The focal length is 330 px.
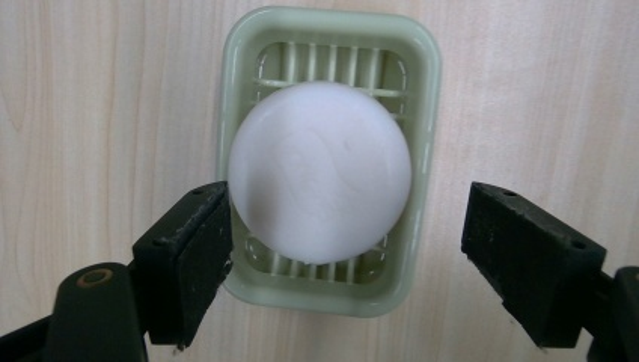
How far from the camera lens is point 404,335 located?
0.564 feet

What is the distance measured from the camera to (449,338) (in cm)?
17.1

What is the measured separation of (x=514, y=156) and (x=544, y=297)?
0.344 ft

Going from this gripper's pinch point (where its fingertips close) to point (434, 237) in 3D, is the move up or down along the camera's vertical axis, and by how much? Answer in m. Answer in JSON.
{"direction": "down", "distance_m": 0.021}

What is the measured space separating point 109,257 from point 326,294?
122 mm

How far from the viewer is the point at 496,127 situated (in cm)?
15.4

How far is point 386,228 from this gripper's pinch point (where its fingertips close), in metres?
0.017

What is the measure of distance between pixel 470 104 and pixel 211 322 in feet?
0.571

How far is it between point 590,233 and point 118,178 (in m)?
0.239

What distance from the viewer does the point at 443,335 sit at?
17.1 cm

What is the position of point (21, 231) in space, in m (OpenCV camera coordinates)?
(-0.162, 0.027, 0.177)

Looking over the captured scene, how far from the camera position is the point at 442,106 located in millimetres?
154

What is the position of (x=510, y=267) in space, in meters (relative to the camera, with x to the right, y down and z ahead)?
(0.046, 0.021, 0.079)

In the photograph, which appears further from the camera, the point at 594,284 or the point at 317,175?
the point at 317,175

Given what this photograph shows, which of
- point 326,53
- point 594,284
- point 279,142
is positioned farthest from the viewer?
point 326,53

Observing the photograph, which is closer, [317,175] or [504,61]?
[317,175]

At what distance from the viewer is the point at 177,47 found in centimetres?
15.8

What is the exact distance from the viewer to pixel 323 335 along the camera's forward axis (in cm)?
17.5

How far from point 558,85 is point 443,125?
55 millimetres

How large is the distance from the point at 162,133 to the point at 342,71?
9.5cm

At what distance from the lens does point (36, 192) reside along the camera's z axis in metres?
0.173

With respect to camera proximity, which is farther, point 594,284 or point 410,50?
point 410,50

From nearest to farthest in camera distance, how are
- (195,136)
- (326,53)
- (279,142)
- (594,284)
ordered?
(594,284), (279,142), (326,53), (195,136)

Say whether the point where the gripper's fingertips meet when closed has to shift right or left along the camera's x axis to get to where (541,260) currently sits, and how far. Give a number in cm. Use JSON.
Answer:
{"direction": "right", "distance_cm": 3.8}

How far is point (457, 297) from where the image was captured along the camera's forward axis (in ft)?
0.549

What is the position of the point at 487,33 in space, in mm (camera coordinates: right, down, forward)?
(77, -68, 149)

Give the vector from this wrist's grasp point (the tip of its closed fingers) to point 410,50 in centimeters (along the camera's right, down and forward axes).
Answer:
(2.4, -5.6, 0.8)
